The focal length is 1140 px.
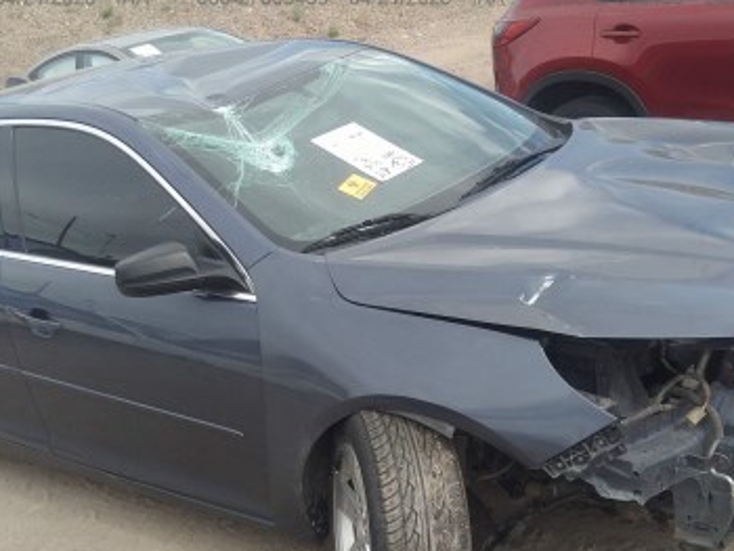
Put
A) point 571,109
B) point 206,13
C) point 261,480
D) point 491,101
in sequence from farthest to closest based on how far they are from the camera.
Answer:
1. point 206,13
2. point 571,109
3. point 491,101
4. point 261,480

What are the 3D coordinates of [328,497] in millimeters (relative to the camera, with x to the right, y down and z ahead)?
(-123, 702, 3567)

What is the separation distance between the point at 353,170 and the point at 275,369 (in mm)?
815

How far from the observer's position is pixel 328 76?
4.38 metres

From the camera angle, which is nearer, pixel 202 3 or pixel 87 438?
pixel 87 438

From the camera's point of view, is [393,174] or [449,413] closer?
[449,413]

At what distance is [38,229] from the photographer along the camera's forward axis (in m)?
4.09

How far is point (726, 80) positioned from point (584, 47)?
0.88 m

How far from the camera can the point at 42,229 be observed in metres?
4.08

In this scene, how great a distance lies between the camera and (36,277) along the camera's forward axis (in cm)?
404

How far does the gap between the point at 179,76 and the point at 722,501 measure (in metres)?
2.56

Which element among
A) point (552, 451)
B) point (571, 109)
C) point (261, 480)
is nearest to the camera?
point (552, 451)

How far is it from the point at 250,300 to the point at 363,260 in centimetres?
37

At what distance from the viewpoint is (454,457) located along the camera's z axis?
3.14 meters

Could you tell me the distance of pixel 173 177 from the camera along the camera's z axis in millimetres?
3700

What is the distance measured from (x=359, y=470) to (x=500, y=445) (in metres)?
0.44

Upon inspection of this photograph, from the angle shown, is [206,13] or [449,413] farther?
[206,13]

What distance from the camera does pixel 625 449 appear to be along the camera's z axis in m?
2.98

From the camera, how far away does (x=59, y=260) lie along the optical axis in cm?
399

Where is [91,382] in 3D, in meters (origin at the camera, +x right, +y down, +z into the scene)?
(-0.96, 0.37, 3.94)

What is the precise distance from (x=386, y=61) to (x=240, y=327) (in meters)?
1.71

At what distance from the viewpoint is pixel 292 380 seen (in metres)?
3.33

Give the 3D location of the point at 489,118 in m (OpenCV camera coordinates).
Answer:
(0.47, -0.60, 4.48)
